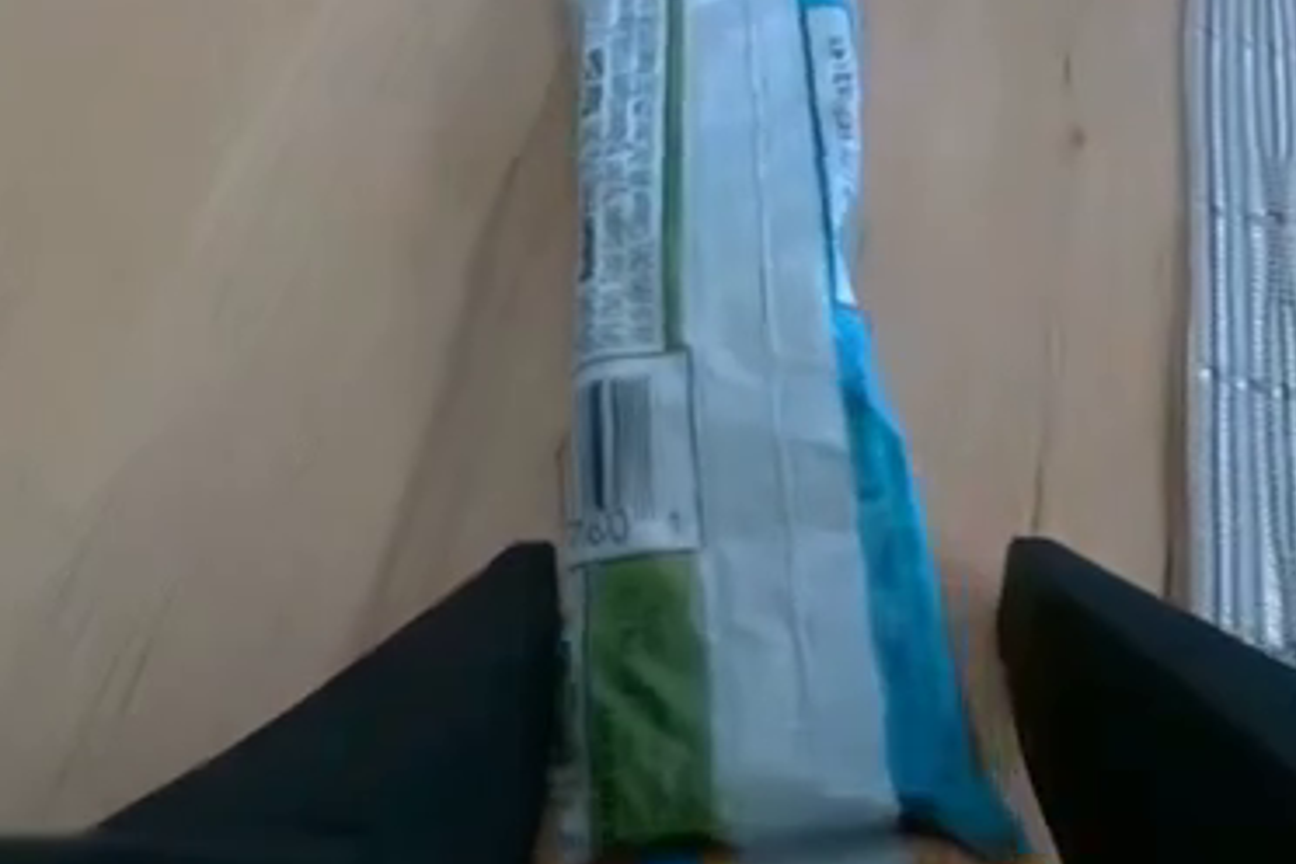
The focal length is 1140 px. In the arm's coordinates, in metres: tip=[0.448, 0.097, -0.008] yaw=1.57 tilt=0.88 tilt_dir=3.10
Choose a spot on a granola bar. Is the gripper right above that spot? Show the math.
Granola bar: at (726, 465)
Going straight down, the gripper lands at: (786, 588)
Error right in the picture ≈ -0.008 m
Error up in the picture ≈ 0.002 m
Picture right, in the arm's axes = (cos(yaw), sin(yaw)) = (cos(1.57), sin(1.57)) = (0.001, 1.000)
Picture up, in the arm's axes = (-sin(yaw), cos(yaw)) = (-1.000, 0.001)
Move = error right * picture right + error up * picture up = -0.008 * (0.001, 1.000) + 0.002 * (-1.000, 0.001) = (-0.002, -0.008) m
Goal = tip + move = (0.448, 0.097) + (-0.002, -0.008) = (0.446, 0.089) m
Distance to move = sqrt((-0.002)^2 + (-0.008)^2) = 0.008 m
Lined up (within 0.02 m)? 0.008 < 0.02, so yes
